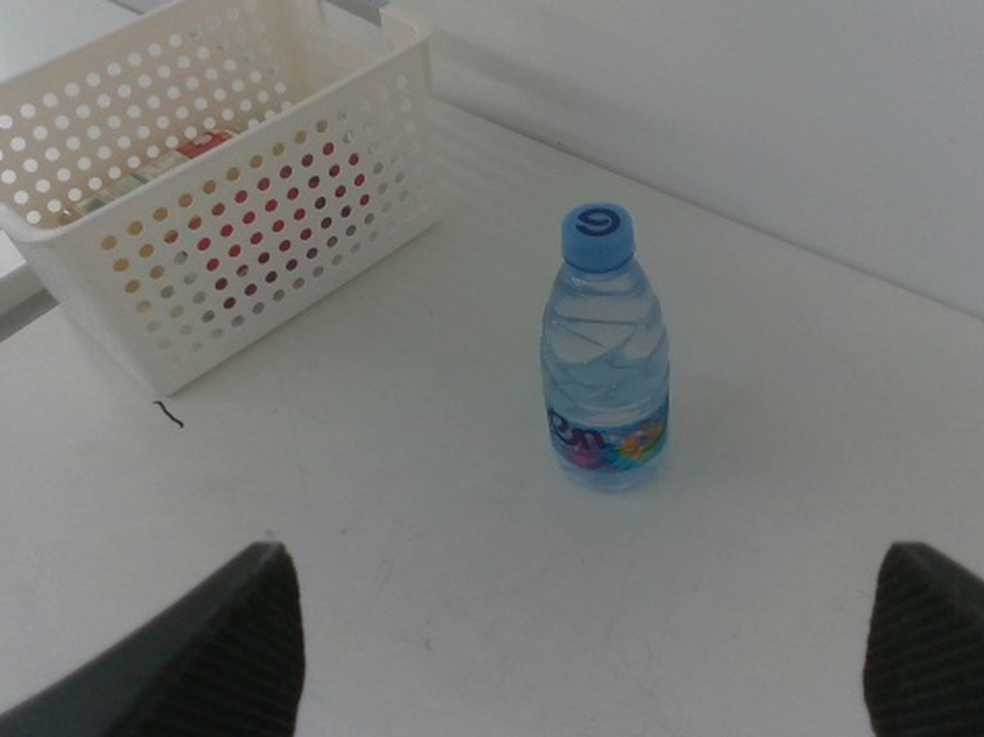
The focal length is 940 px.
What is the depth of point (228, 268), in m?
0.545
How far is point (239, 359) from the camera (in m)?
0.594
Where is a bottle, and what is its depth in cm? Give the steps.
Pixel: (605, 336)
Edge pixels: (541, 346), (666, 346)
Size in the image = 666 - 541 = 125 px
True size ~ 5.9 cm
Depth = focal length * true size / size in the image = 940 * 5.9 / 125 = 44.4 cm
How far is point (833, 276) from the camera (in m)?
0.604
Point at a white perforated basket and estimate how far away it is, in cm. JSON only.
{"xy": [187, 268], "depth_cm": 52.1}
